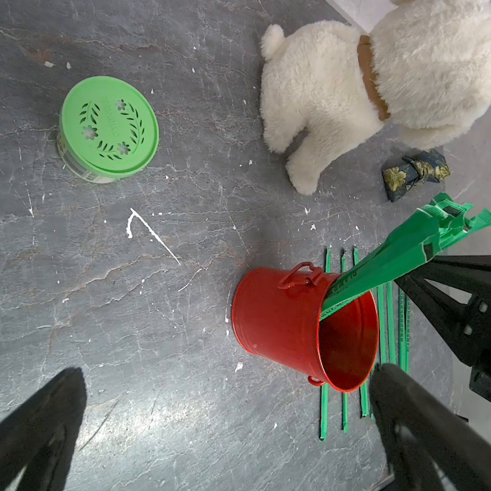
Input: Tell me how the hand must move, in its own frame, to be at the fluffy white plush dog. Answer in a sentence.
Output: Move the gripper 14.8 centimeters to the right, 6.7 centimeters up and 25.3 centimeters forward.
